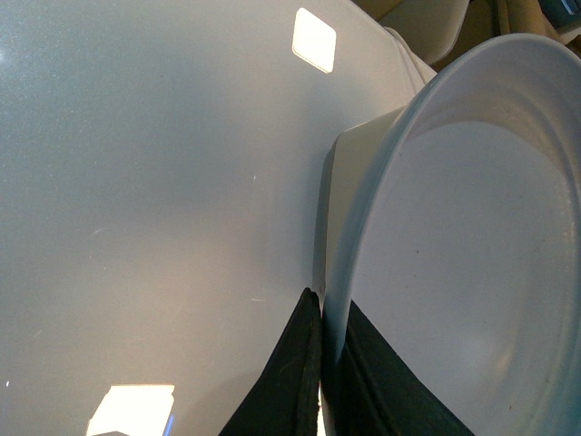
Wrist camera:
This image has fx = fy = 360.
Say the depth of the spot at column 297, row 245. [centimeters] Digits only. 42.9
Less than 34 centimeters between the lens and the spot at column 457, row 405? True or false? true
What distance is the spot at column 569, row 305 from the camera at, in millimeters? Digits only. 184
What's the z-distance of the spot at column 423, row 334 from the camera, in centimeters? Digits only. 13.8
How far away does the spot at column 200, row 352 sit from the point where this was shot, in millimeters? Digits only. 343
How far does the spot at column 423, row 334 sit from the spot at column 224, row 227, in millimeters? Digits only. 273
